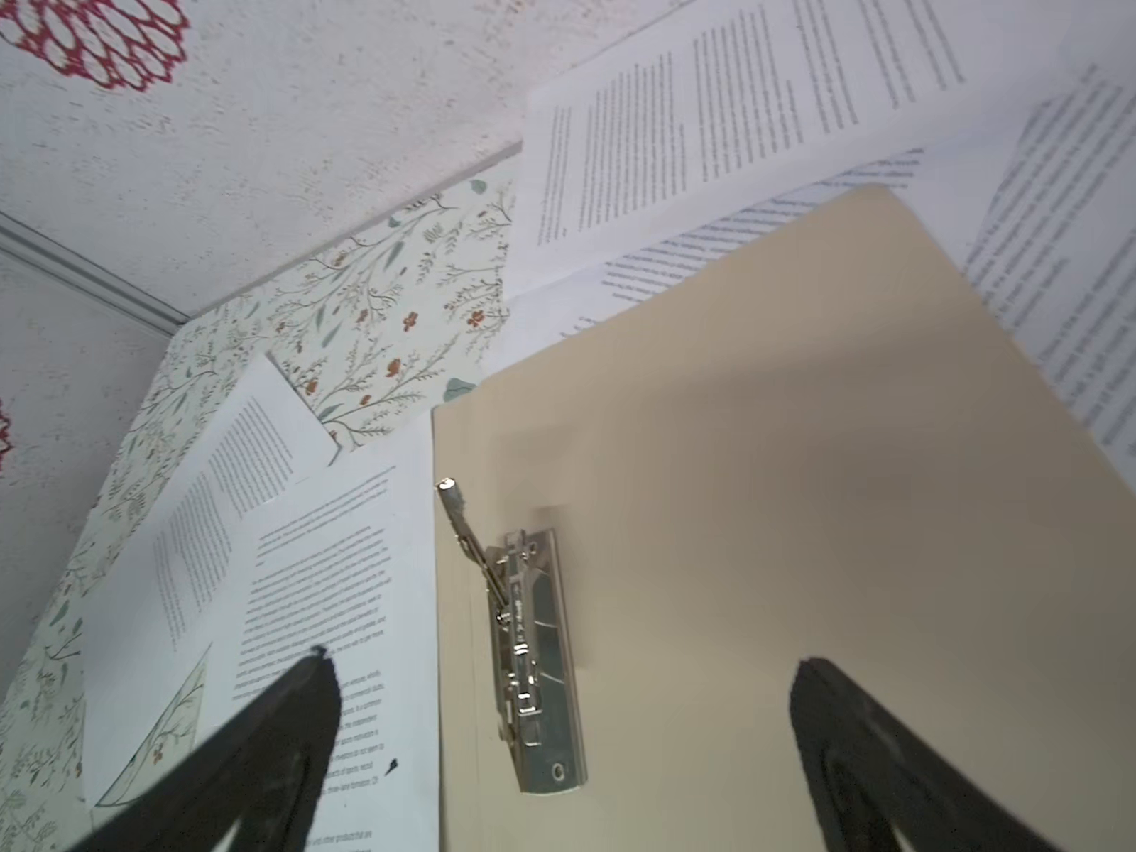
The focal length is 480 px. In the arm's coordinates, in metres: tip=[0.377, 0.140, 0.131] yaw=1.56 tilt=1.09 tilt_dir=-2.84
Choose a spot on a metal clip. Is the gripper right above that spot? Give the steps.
Metal clip: at (531, 652)
Spot straight below the gripper: (716, 699)
Gap right in the picture ≈ -0.082 m
Gap up in the picture ≈ 0.019 m
Picture right, in the arm's axes = (cos(yaw), sin(yaw)) = (cos(1.56), sin(1.56)) = (0.011, 1.000)
Picture up, in the arm's axes = (-sin(yaw), cos(yaw)) = (-1.000, 0.011)
Move = gap right * picture right + gap up * picture up = -0.082 * (0.011, 1.000) + 0.019 * (-1.000, 0.011) = (-0.020, -0.082) m
Target = tip + move = (0.377, 0.140) + (-0.020, -0.082) = (0.357, 0.058) m
Length of the move = sqrt((-0.020)^2 + (-0.082)^2) = 0.084 m
Lined up (within 0.02 m)? 0.084 >= 0.02, so no
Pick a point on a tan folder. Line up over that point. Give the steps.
Tan folder: at (810, 474)
Spot straight below the gripper: (716, 699)
Gap right in the picture ≈ 0.051 m
Gap up in the picture ≈ 0.074 m
Picture right, in the arm's axes = (cos(yaw), sin(yaw)) = (cos(1.56), sin(1.56)) = (0.011, 1.000)
Picture up, in the arm's axes = (-sin(yaw), cos(yaw)) = (-1.000, 0.011)
Move = gap right * picture right + gap up * picture up = 0.051 * (0.011, 1.000) + 0.074 * (-1.000, 0.011) = (-0.073, 0.052) m
Target = tip + move = (0.377, 0.140) + (-0.073, 0.052) = (0.304, 0.192) m
Length of the move = sqrt((-0.073)^2 + 0.052^2) = 0.090 m
Lined up before the move (within 0.02 m)? 0.090 >= 0.02, so no
